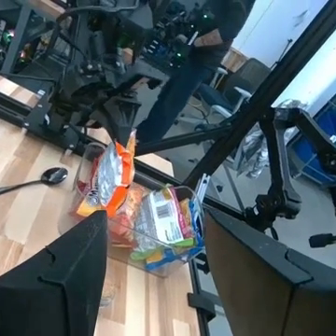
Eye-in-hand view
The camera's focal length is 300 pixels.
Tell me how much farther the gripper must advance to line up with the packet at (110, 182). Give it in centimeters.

About 34.2 cm, forward only.

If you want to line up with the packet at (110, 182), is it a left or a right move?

Left, judging by the image.

